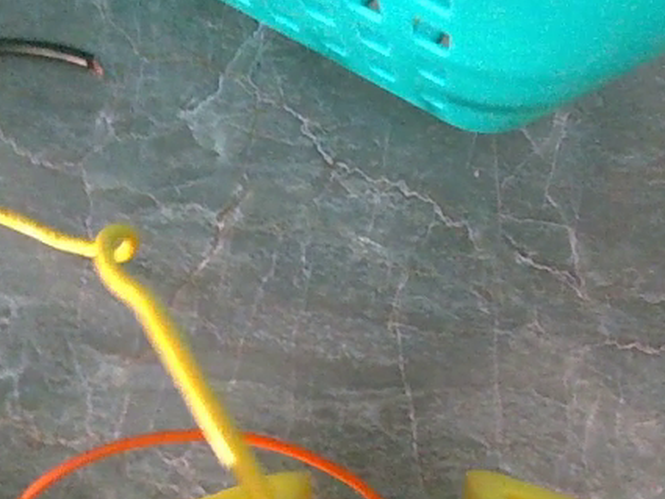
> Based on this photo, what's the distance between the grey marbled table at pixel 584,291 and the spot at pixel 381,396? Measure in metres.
About 0.046 metres.
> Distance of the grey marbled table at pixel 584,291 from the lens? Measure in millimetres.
119 millimetres.
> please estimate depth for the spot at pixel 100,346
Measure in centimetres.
About 12.3 centimetres.
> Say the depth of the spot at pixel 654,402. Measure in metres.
Somewhere near 0.113 metres.
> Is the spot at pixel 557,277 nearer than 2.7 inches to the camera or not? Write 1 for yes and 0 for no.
0
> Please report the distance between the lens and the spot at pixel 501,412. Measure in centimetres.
It's roughly 11.5 centimetres from the lens.
